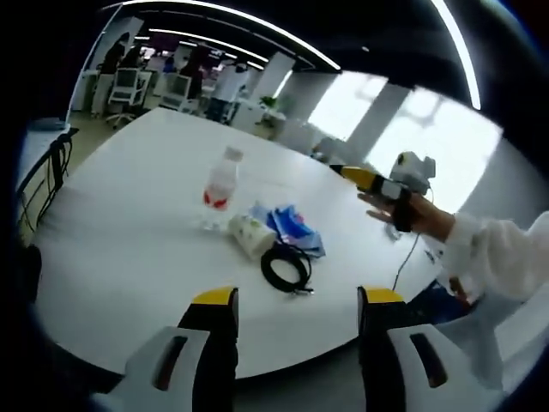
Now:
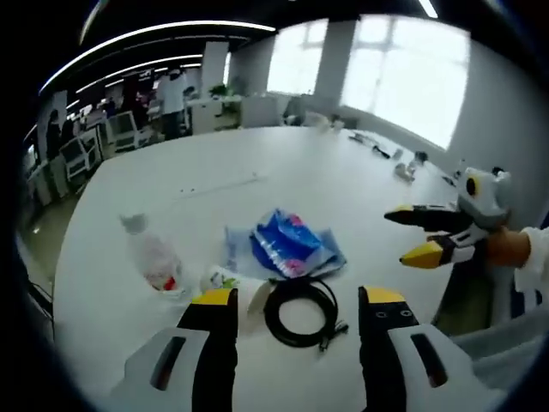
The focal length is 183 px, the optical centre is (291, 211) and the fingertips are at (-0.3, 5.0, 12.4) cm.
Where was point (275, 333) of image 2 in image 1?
[264, 274]
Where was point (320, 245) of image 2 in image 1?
[313, 233]
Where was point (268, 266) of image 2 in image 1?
[275, 231]
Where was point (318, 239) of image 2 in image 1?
[312, 231]
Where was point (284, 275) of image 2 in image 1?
[282, 242]
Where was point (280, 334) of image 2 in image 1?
[268, 275]
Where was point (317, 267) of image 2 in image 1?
[305, 249]
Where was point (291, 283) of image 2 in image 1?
[284, 248]
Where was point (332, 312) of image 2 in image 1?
[305, 277]
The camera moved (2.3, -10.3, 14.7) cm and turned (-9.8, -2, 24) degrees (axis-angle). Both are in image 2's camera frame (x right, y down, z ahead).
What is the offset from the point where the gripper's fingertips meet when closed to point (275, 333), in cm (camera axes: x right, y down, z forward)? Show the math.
Same point in image 1: (264, 274)
Lens distortion: too large to triangulate
Estimated depth ~ 21.2 cm
Right of the camera ~ -2.3 cm
Down from the camera ~ 16.9 cm
Offset = (right, down, depth) - fingertips = (-2.3, 16.9, 21.2) - (-0.3, 5.0, 12.4) = (-2.0, 11.9, 8.8) cm
Between the fingers? no
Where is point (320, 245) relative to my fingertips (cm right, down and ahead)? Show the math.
Same point in image 1: (313, 233)
Lens distortion: small
Without the rotation = (313, 233) rotated by (9.8, 2, -24) degrees = (320, 190)
Parallax in y = 190 - 245 = -55 px
Pixels from centre = 190 - 211 = -21 px
Depth = (focal length * move down - pixels from centre * move ahead) / parallax = (183 * (-10.3) - (-21) * 14.7) / (-55) = (-1884.9 - (-308.7)) / (-55) = -1576.2 / (-55) = 28.7 cm
Right of the camera = (x - centre x) * depth / focal length = (320 - 291) * 28.7 / 183 = 4.5 cm
Down from the camera = (y - centre y) * depth / focal length = (245 - 211) * 28.7 / 183 = 5.3 cm
Offset = (right, down, depth) - fingertips = (4.5, 5.3, 28.7) - (-0.3, 5.0, 12.4) = (4.8, 0.3, 16.3) cm
Between the fingers? no
